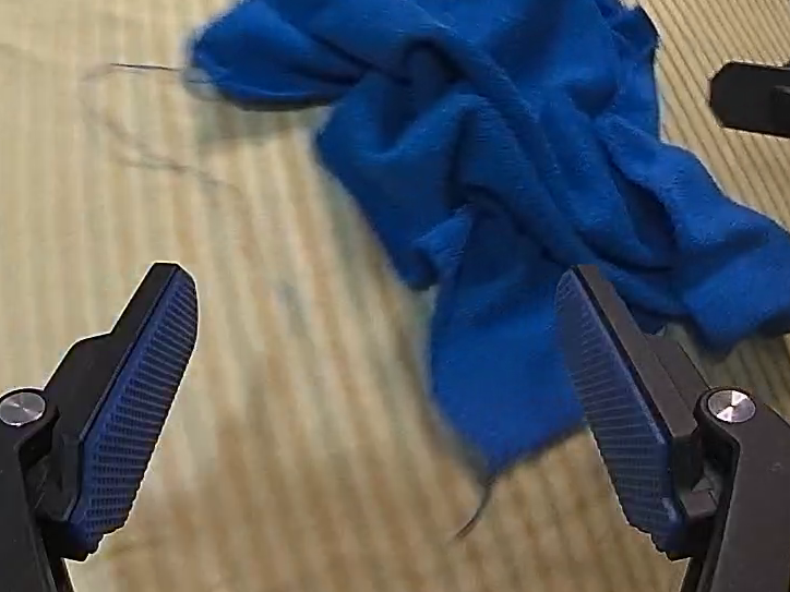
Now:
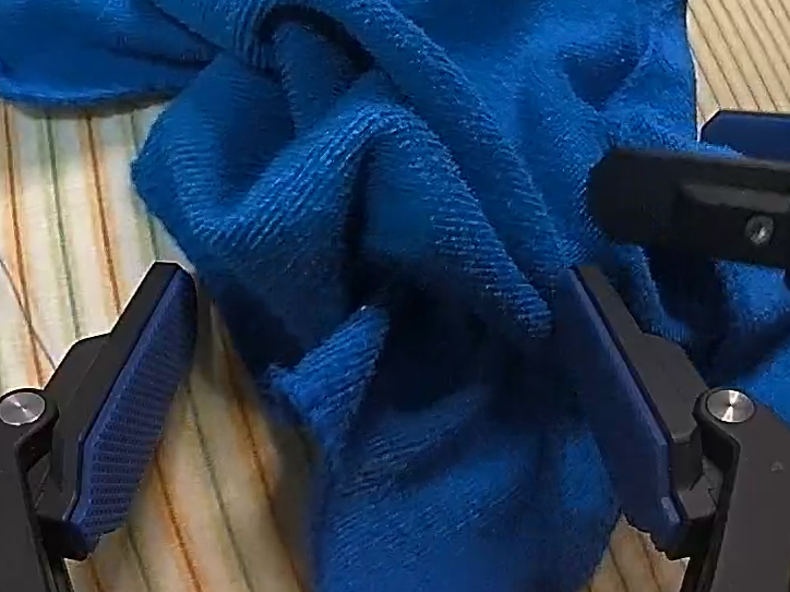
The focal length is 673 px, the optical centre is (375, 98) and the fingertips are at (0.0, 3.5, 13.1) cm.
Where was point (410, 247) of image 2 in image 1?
[485, 178]
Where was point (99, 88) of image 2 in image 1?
[293, 91]
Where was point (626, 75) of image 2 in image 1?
[610, 100]
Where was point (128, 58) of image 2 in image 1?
[305, 76]
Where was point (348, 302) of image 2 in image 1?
[447, 211]
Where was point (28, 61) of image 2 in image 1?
[246, 73]
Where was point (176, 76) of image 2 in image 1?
[337, 88]
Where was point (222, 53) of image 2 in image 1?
[373, 70]
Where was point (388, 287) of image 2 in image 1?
[472, 203]
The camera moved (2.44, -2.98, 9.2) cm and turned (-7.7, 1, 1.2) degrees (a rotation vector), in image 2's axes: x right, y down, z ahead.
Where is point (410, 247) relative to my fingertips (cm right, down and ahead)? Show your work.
In image 1: (485, 178)
Lens distortion: small
Corrected for the turn = (485, 178) rotated by (7.7, -1, -1.2) degrees = (473, 85)
Parallax in y = 85 - 247 = -162 px
Pixels from centre = 85 - 98 = -13 px
Depth = (focal length × move down - pixels from centre × move ahead) / parallax = (673 × (-2.98) - (-13) × 9.2) / (-162) = (-2005.54 - (-119.6)) / (-162) = -1885.94 / (-162) = 11.6 cm
Right of the camera = (x - centre x) × depth / focal length = (410 - 375) × 11.6 / 673 = 0.6 cm
Down from the camera = (y - centre y) × depth / focal length = (247 - 98) × 11.6 / 673 = 2.6 cm
Offset = (right, down, depth) - fingertips = (0.6, 2.6, 11.6) - (0.0, 3.5, 13.1) = (0.6, -0.9, -1.5) cm
Would the fingertips close on that exact spot? maybe
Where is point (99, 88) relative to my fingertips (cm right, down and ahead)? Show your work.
In image 1: (293, 91)
Lens distortion: too large to triangulate
Depth ≈ 13.4 cm
Right of the camera ≈ -5.8 cm
Down from the camera ≈ -0.2 cm
Offset = (right, down, depth) - fingertips = (-5.8, -0.2, 13.4) - (0.0, 3.5, 13.1) = (-5.8, -3.7, 0.3) cm
Would the fingertips close on that exact spot? no
